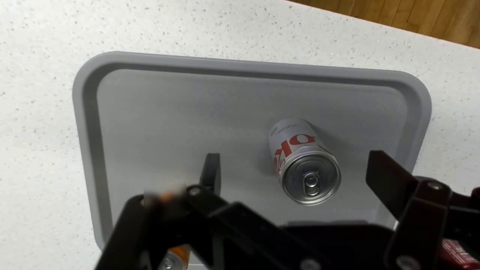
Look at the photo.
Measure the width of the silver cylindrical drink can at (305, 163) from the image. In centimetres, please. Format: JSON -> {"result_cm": 5.1}
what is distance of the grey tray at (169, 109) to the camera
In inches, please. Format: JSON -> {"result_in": 12.9}
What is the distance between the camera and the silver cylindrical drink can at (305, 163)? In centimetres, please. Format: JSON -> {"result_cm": 24.3}
